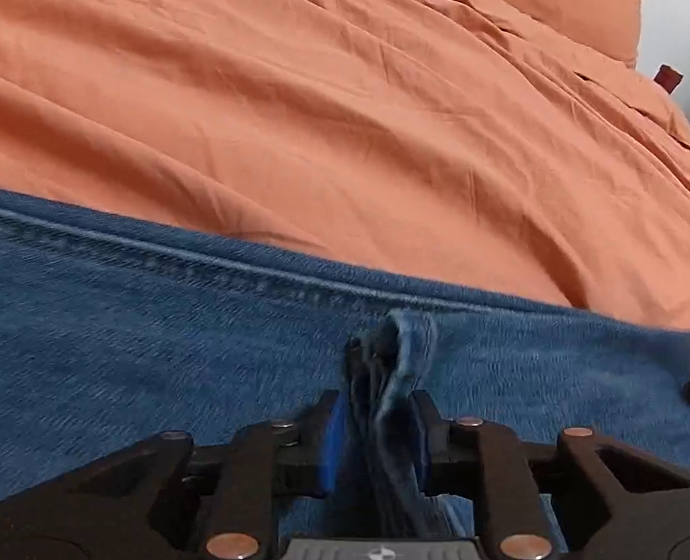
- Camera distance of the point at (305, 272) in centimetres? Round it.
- 18 cm
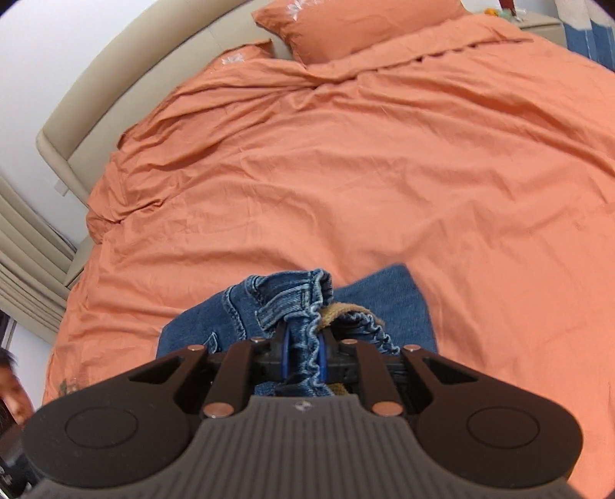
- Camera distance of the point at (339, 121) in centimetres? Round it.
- 47 cm
